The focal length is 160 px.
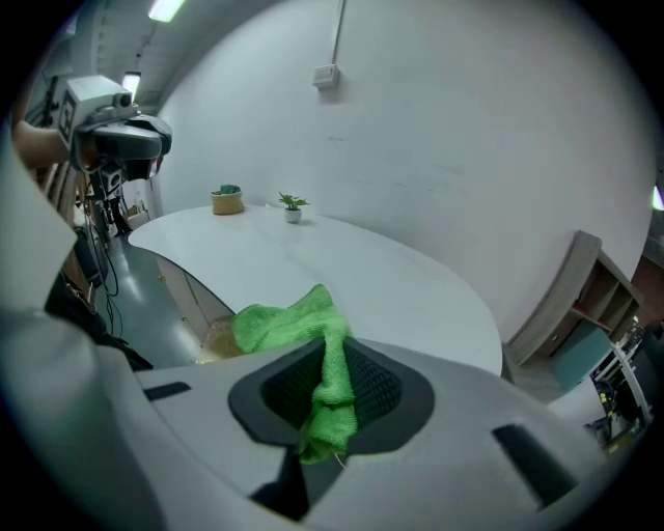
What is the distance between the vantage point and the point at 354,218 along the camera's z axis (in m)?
0.607

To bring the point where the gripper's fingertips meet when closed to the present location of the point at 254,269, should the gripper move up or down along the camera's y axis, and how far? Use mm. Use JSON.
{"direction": "up", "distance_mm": 38}

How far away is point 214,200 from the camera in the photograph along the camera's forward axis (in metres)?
0.525

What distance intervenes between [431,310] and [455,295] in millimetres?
99

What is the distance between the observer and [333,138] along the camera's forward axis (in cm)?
51.2

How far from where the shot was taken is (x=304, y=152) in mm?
582

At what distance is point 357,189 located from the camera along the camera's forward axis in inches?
21.95

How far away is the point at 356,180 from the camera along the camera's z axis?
1.792ft

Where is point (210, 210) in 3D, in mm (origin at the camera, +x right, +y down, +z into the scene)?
(-606, -250, 630)

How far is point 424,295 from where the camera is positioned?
255mm

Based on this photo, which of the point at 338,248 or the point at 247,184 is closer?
the point at 338,248

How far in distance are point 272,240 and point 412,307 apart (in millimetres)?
349

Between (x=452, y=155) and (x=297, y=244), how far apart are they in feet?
1.851

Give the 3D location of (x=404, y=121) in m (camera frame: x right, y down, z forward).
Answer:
(0.238, -0.466, 0.392)

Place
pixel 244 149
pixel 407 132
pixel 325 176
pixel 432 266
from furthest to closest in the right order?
pixel 244 149, pixel 325 176, pixel 407 132, pixel 432 266

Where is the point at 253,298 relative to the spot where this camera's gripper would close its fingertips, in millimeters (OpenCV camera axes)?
(-104, 0, 95)

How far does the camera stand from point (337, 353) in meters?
0.100

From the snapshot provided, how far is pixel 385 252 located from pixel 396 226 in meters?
0.211

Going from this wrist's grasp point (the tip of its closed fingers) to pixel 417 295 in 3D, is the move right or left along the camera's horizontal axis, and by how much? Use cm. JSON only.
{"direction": "right", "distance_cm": 15.7}

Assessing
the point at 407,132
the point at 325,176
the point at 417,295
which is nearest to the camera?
the point at 417,295

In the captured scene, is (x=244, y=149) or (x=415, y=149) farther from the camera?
(x=244, y=149)

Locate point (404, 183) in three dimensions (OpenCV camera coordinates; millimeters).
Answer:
(245, -269, 480)

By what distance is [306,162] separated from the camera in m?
0.595

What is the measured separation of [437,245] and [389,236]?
0.181m

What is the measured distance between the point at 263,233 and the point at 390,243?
1.249 ft

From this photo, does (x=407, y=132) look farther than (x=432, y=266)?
Yes

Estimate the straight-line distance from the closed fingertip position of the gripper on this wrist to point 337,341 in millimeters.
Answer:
12
